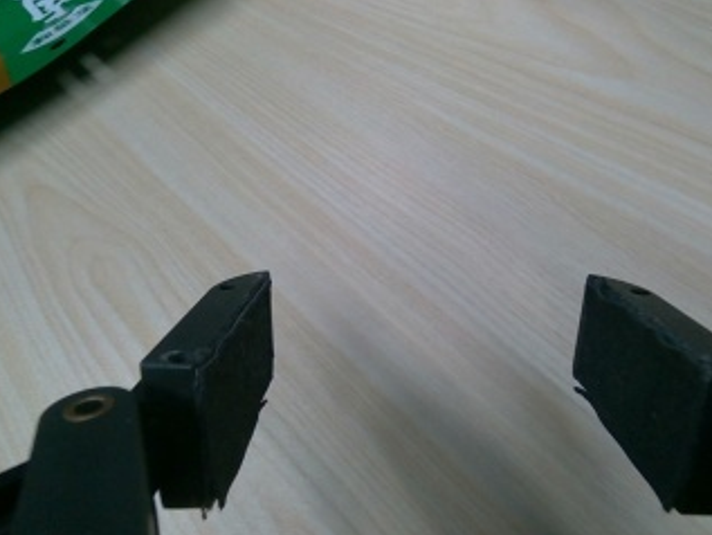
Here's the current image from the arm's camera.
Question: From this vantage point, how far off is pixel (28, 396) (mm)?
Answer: 150 millimetres

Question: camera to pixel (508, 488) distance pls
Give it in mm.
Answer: 112 millimetres

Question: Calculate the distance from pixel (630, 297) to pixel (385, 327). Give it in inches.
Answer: 2.7 inches

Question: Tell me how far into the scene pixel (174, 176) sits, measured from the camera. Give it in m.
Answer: 0.178 metres

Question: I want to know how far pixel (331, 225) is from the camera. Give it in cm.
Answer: 15.5 centimetres

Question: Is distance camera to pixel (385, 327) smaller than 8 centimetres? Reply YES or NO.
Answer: NO

